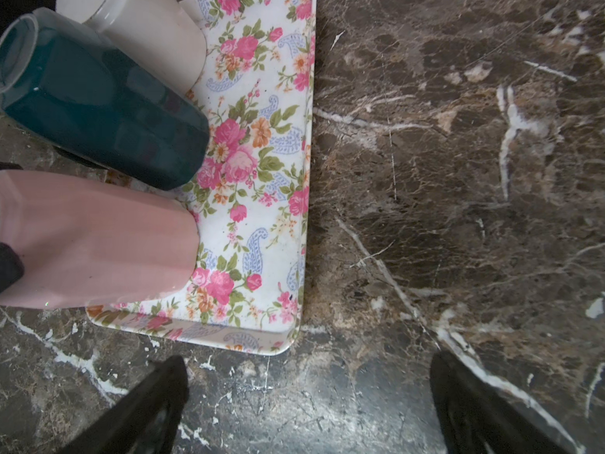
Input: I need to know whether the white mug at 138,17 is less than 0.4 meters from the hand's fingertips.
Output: Yes.
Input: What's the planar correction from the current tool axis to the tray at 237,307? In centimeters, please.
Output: Left by 5.6 centimeters, then down by 6.3 centimeters.
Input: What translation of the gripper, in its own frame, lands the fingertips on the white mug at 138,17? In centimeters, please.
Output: Left by 12.7 centimeters, then up by 12.6 centimeters, then forward by 17.9 centimeters.
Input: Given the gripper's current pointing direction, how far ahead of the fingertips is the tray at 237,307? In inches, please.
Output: 3.7 inches.
